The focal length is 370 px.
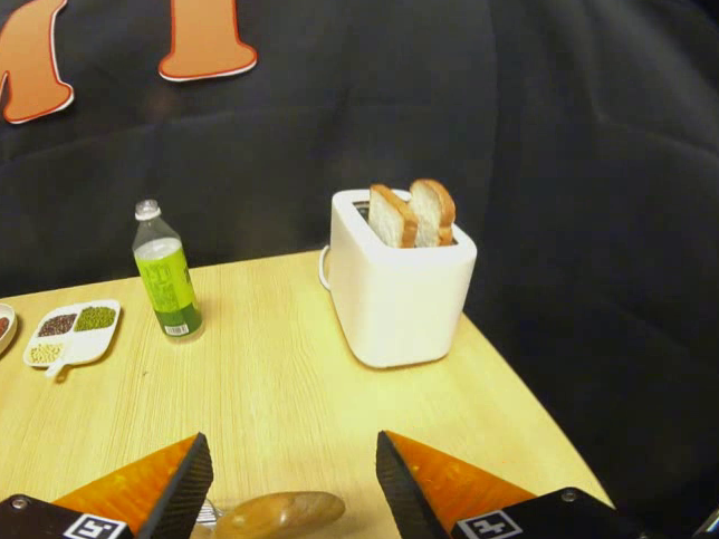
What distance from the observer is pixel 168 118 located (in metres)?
0.494

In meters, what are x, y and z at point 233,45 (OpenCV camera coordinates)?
(-0.183, -0.429, 0.462)

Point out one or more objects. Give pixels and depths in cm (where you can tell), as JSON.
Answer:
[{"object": "green bottle", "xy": [165, 276], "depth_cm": 38.2}, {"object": "white toaster", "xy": [398, 292], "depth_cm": 35.1}, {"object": "divided dish", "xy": [73, 333], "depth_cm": 40.9}, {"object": "wooden spoon", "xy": [271, 519]}]

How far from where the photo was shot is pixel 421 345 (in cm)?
39.5

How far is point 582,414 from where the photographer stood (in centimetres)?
59.4

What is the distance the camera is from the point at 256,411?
0.343 m

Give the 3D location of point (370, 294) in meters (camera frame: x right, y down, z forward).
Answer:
(0.011, 0.028, 0.361)

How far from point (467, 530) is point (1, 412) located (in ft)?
1.816

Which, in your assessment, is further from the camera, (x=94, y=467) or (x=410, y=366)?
(x=410, y=366)

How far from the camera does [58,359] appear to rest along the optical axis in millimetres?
354

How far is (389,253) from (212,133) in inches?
16.39

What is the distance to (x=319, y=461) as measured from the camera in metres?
0.291

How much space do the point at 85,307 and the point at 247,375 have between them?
0.345m

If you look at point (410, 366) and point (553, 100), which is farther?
point (553, 100)

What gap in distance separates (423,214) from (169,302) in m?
0.330

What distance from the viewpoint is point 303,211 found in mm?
670

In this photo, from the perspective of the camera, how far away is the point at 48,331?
408 millimetres
